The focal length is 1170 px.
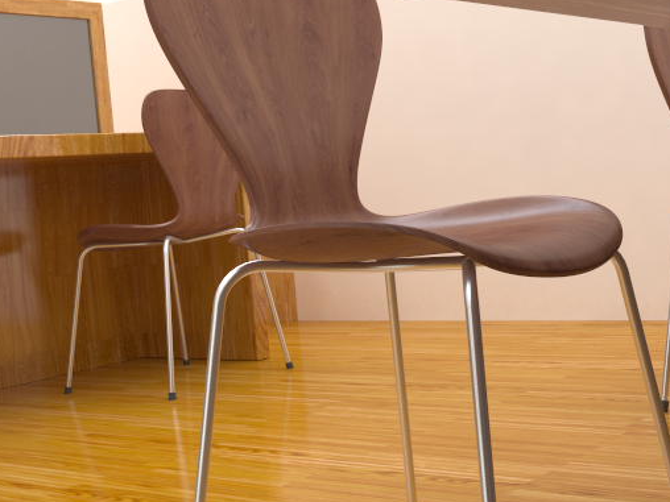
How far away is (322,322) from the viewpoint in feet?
12.6

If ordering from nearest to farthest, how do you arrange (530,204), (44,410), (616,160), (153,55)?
(530,204) < (44,410) < (616,160) < (153,55)

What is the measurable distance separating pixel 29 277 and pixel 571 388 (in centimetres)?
147

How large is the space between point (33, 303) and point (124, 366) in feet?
1.01

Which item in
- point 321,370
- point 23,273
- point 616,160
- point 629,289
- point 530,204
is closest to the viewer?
point 629,289

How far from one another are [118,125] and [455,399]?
2500mm

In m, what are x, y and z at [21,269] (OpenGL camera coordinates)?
(-0.82, -0.05, -3.02)

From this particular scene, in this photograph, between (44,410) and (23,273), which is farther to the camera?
(23,273)

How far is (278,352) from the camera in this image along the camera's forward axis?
10.5ft

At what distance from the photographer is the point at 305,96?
4.30ft

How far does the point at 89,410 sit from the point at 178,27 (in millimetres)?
1526

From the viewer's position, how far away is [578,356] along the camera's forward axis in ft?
8.84

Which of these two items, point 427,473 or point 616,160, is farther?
point 616,160

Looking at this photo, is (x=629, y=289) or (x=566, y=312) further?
(x=566, y=312)

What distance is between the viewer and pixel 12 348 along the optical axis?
2985 millimetres

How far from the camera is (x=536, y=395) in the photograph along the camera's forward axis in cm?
226

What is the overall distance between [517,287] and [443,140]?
50 cm

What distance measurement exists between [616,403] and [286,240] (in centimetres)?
122

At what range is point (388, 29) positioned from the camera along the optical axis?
3.63 meters

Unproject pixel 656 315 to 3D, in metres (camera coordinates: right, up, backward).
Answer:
(0.87, -0.17, -3.20)

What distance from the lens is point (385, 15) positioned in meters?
3.63

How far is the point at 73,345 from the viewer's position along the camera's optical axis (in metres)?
2.78

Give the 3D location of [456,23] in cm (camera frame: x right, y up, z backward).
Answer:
(36, 68, -348)
